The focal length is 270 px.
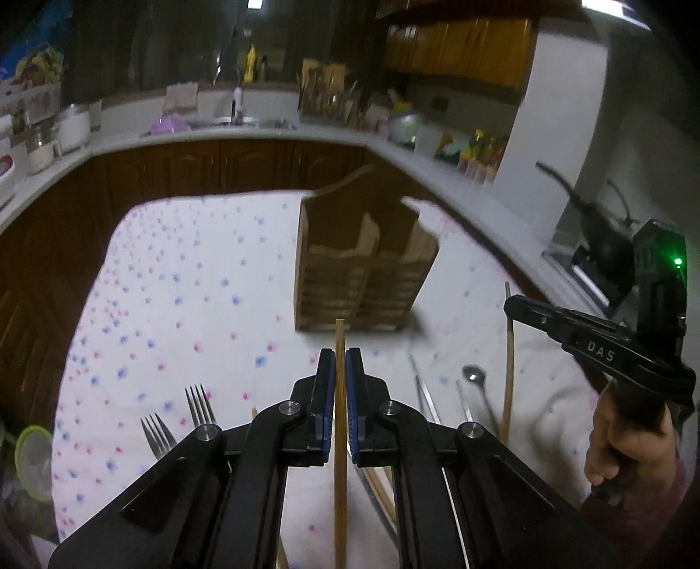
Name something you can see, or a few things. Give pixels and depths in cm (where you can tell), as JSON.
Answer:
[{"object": "spoon", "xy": [475, 377], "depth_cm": 30.6}, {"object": "wooden chopstick", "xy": [340, 438]}, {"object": "wooden slatted utensil holder", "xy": [363, 267], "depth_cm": 27.3}, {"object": "lidded jar", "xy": [33, 464]}, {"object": "white floral cloth", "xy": [184, 280], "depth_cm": 34.4}]

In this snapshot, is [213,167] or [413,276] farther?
[213,167]

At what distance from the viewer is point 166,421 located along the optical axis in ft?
0.651

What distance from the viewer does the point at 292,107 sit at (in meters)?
1.420

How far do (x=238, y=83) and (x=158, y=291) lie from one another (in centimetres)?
155.1

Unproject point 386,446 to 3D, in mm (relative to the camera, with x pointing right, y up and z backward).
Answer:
(13, -43, -64)

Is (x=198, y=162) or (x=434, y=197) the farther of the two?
(x=198, y=162)

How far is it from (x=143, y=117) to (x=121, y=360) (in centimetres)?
176.1

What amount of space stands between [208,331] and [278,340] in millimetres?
85

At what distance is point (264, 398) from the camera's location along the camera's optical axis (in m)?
0.246

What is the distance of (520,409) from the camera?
0.893 ft

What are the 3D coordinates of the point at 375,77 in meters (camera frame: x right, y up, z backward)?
(0.280, 1.524, -1.516)

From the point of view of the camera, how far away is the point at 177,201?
1.635ft

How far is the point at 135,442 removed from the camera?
0.557ft

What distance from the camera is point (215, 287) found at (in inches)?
13.60

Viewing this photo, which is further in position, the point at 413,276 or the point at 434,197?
the point at 434,197

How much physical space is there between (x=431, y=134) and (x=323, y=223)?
1.147 meters

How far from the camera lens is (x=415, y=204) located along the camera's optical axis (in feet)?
2.257
